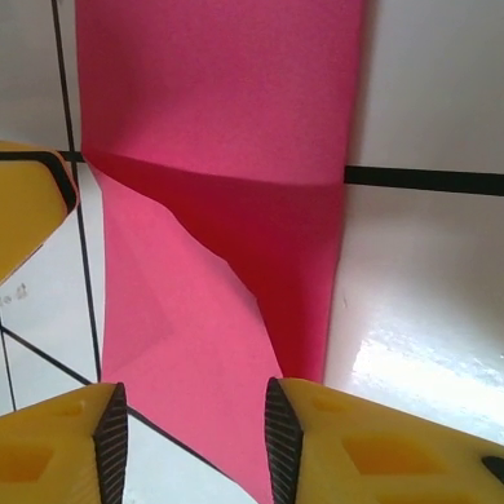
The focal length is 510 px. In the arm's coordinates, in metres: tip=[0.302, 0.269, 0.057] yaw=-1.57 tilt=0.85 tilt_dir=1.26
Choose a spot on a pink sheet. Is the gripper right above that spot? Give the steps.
Pink sheet: pixel (219, 9)
Where the gripper would land: (332, 330)
Error right in the picture ≈ -0.034 m
Error up in the picture ≈ 0.076 m
Picture right, in the arm's axes = (cos(yaw), sin(yaw)) = (cos(-1.57), sin(-1.57)) = (0.001, -1.000)
Picture up, in the arm's axes = (-sin(yaw), cos(yaw)) = (1.000, 0.001)
Move = error right × picture right + error up × picture up = -0.034 × (0.001, -1.000) + 0.076 × (1.000, 0.001) = (0.076, 0.034) m
Target = tip + move = (0.302, 0.269) + (0.076, 0.034) = (0.378, 0.303) m
Length of the move = √(0.076² + 0.034²) = 0.083 m
Lined up (within 0.02 m)? 0.083 ≥ 0.02, so no
